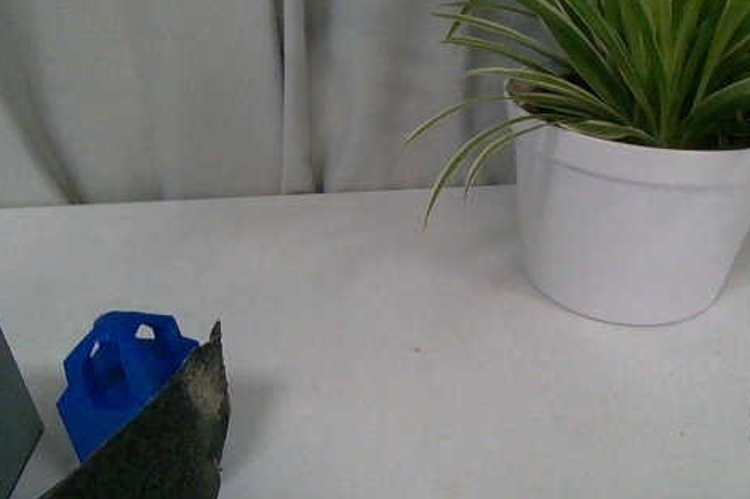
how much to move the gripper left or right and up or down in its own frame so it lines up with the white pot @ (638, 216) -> right 11.0 centimeters and down 9.8 centimeters
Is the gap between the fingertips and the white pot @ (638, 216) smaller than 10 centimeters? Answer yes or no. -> no
